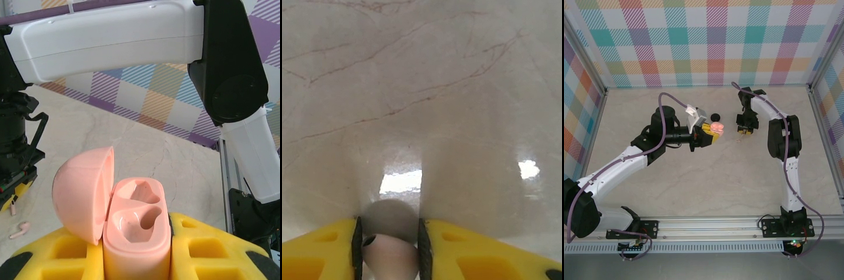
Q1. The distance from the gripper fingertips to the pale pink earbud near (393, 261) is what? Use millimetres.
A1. 8

